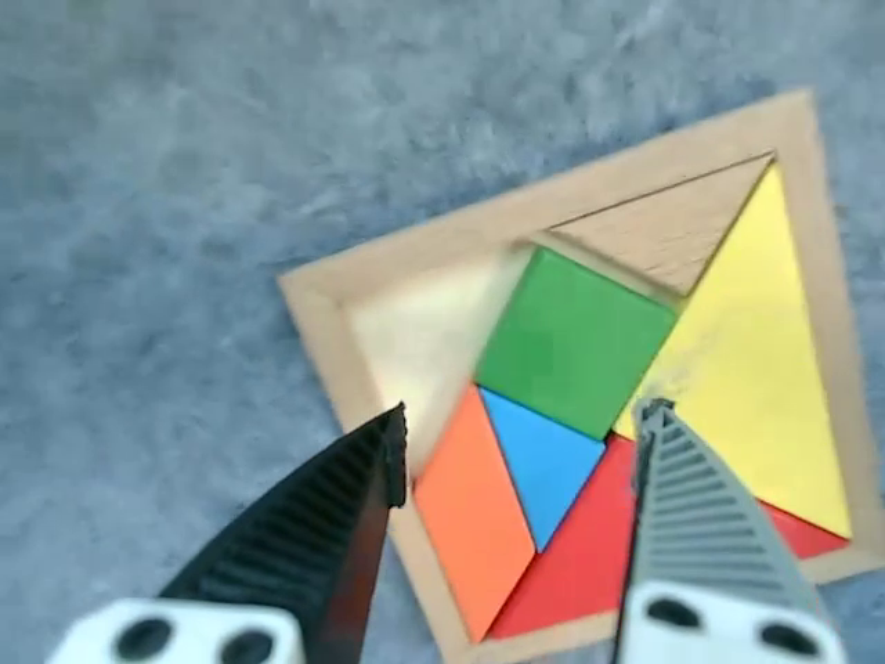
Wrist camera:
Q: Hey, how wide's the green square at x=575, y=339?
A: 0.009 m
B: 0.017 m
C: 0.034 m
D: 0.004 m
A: C
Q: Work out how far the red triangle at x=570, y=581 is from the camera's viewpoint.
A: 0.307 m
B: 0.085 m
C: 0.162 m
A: C
